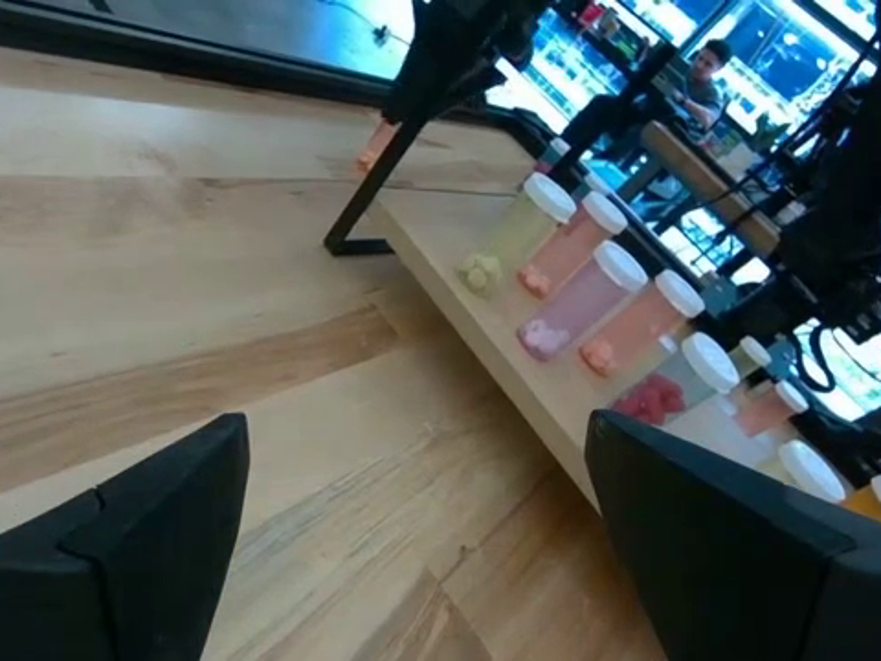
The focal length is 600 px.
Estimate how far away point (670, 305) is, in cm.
28.9
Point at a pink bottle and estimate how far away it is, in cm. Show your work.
Position in the image: (612, 276)
Edges: (524, 344), (631, 258)
Size in pixels = sqrt((631 - 524)^2 + (344 - 258)^2) = 137 px
True size ≈ 6.3 cm
Distance from the camera = focal length * true size / size in pixels = 600 * 6.3 / 137 = 27.6 cm
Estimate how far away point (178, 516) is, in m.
0.076
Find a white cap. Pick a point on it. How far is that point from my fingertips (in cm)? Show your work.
Where the fingertips would meet: at (418, 440), depth ≈ 11.0 cm
White cap: at (707, 357), depth ≈ 24.8 cm
Ahead = object depth - fingertip depth = 24.8 - 11.0 = 13.8 cm
Right of the fingertips ≈ 13.4 cm
Down from the fingertips ≈ -1.0 cm
Distance = sqrt(ahead^2 + right^2 + down^2) = sqrt(13.8^2 + 13.4^2 + (-1.0)^2) = 19.3 cm
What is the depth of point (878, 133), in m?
0.487
